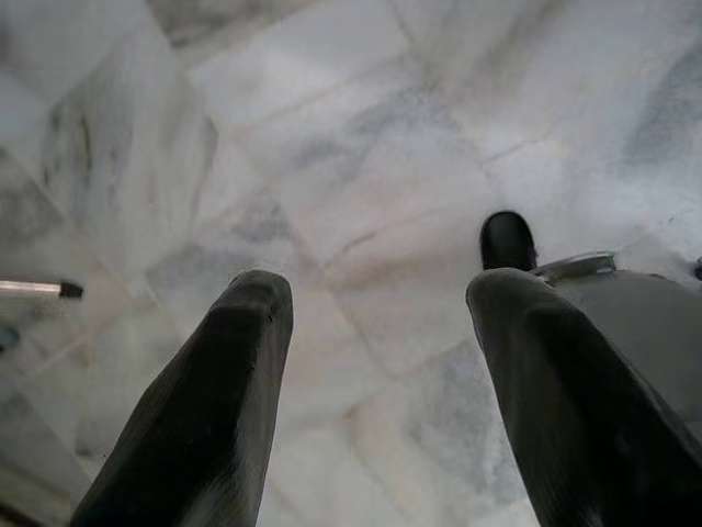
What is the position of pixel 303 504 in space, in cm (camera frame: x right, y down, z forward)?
(-8.7, 39.2, 72.7)

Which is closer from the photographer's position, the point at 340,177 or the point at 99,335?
the point at 340,177

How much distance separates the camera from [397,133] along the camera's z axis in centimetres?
63.5

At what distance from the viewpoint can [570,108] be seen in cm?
59.4

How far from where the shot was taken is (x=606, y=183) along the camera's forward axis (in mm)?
597

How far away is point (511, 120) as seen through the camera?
607mm

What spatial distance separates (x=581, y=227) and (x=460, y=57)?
11.28 inches

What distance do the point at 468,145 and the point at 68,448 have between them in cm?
91.5

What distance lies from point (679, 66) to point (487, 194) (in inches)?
11.21

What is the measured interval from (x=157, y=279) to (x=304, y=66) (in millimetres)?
411

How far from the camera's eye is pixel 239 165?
682 millimetres

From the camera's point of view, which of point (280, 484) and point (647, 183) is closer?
point (647, 183)

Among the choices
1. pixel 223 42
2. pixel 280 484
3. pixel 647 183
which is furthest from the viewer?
pixel 280 484

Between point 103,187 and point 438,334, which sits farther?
point 103,187

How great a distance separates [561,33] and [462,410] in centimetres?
53.9

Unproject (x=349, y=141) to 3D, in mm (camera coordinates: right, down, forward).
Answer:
(-10, -180, 649)

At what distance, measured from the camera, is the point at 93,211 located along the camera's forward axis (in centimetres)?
74.9

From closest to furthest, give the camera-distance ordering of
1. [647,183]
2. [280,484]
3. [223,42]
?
[647,183], [223,42], [280,484]

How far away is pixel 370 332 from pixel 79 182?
552mm

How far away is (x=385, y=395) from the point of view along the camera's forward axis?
0.680m

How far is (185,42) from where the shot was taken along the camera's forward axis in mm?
677

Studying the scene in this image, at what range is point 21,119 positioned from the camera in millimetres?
781

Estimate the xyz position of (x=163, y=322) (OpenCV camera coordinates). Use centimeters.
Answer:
(-32.1, 9.6, 74.2)
